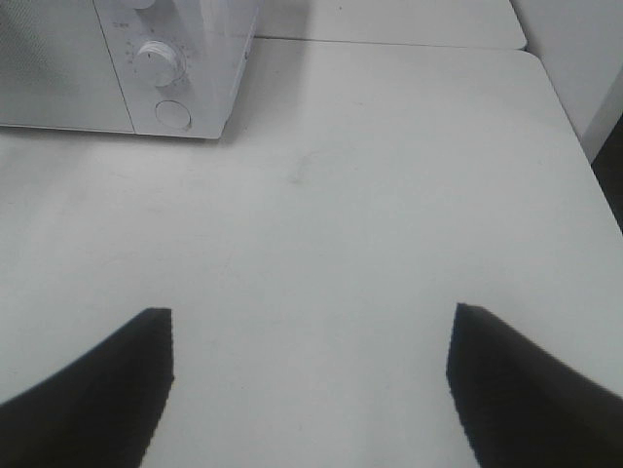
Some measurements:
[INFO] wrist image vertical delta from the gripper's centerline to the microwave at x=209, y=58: 4.6 centimetres up
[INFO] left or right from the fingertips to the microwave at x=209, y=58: left
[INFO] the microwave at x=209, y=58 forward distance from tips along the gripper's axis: 37.5 centimetres
